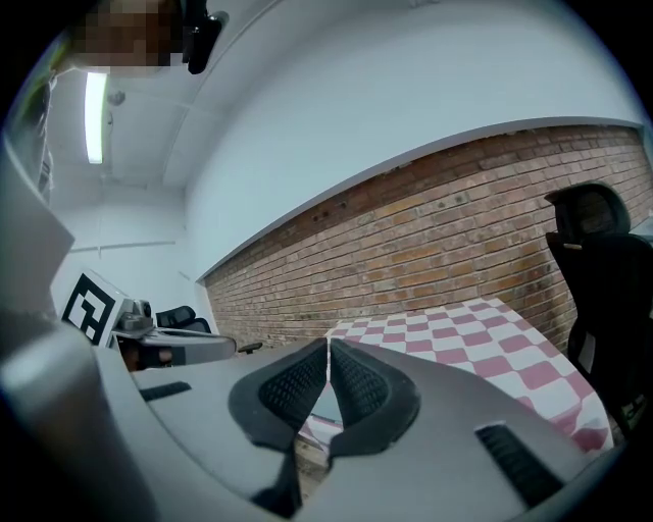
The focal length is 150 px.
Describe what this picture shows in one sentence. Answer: A fisheye view past a gripper's two dark fingers shows a table with a checked cover, a chair, and a brick wall below a plain white one.
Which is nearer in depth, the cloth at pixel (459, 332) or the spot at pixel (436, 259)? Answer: cloth at pixel (459, 332)
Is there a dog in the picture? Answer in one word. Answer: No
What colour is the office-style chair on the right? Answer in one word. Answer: Black
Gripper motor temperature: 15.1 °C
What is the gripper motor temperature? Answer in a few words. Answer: 15.1 °C
